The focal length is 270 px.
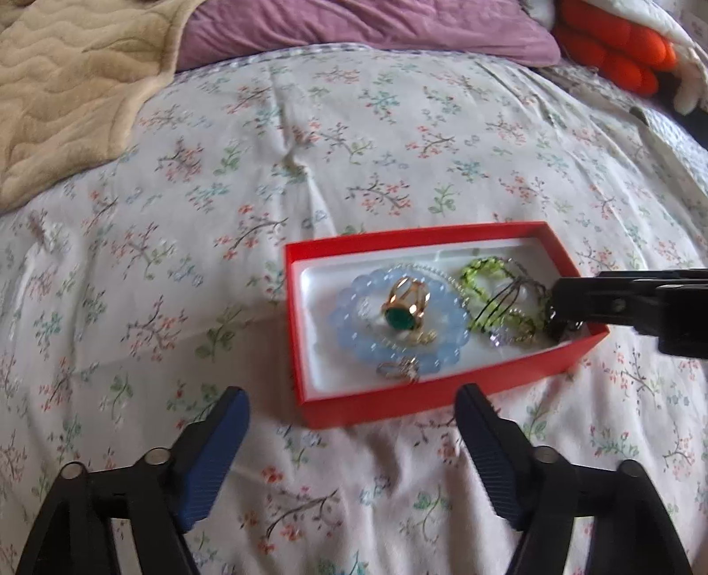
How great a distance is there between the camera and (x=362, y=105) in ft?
1.060

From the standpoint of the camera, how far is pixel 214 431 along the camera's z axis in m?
0.083

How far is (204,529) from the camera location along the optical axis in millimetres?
137

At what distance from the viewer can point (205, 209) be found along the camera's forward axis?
258 mm

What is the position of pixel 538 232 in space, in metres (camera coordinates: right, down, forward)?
(0.135, -0.046, 0.200)

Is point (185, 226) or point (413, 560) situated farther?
point (185, 226)

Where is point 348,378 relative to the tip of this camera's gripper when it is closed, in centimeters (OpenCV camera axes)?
(-0.2, 0.9, 3.1)

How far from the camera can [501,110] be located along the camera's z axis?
0.342 m

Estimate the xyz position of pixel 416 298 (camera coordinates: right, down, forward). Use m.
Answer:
(0.035, 0.001, 0.173)

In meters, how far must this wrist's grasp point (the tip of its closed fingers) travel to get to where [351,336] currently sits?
0.044

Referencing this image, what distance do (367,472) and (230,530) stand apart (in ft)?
0.305

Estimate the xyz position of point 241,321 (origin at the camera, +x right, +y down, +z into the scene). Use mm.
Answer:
(-77, 18, 208)

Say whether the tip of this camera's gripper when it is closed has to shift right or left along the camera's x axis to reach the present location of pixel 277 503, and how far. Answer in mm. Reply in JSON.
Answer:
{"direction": "left", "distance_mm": 44}

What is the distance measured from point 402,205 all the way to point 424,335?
13.5 centimetres

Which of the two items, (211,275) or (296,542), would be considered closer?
(296,542)

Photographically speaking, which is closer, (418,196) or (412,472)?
(412,472)

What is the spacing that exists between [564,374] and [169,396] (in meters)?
0.282

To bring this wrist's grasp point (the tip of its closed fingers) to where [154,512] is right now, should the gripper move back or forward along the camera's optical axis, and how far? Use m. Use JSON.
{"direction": "back", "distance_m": 0.082}

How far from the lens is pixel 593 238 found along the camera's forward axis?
0.254 m

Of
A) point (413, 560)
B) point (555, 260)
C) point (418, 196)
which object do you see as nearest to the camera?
point (413, 560)

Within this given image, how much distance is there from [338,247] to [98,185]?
1.012 ft

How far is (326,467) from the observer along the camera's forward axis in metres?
0.166

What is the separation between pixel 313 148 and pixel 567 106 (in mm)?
436

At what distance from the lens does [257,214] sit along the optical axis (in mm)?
255

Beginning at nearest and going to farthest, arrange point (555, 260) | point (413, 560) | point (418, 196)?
point (413, 560) < point (555, 260) < point (418, 196)

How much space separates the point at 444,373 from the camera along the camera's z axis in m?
0.161

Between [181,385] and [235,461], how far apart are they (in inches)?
2.47
